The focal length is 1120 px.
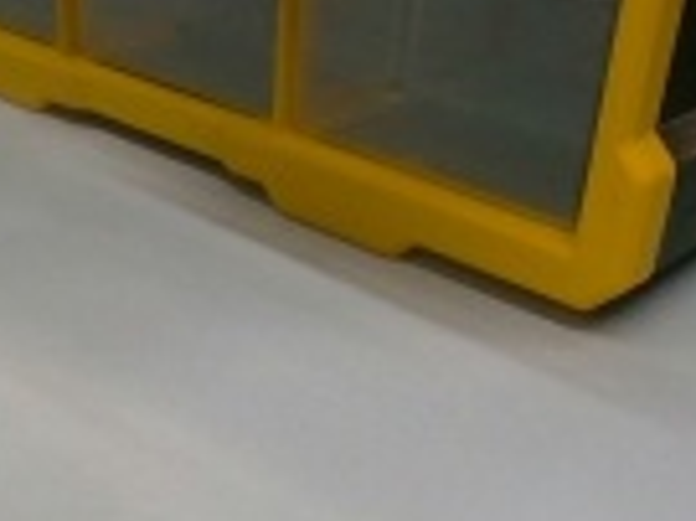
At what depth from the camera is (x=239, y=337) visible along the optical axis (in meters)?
0.317

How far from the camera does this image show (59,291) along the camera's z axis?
333 millimetres

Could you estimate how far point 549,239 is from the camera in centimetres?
33.1

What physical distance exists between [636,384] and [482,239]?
0.062 m

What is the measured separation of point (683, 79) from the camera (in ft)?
1.073

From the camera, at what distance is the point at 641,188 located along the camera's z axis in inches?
12.16

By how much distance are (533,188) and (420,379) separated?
0.233ft

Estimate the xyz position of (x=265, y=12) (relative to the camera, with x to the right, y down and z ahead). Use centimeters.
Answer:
(-3.0, -8.4, 39.2)

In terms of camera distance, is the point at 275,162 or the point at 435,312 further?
the point at 275,162

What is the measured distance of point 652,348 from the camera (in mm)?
330

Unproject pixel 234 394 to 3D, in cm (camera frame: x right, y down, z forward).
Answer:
(-3.0, 3.5, 29.1)

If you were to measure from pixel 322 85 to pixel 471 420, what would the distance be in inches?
5.60

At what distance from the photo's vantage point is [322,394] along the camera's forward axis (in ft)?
0.966

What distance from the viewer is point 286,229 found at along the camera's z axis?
15.12 inches

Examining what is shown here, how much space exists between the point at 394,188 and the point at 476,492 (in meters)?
0.123

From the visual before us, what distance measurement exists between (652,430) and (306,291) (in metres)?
0.109

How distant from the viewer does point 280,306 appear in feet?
1.098

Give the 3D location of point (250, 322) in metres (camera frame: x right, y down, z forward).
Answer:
(-0.029, 0.018, 0.325)

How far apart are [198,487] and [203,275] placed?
10.7 centimetres
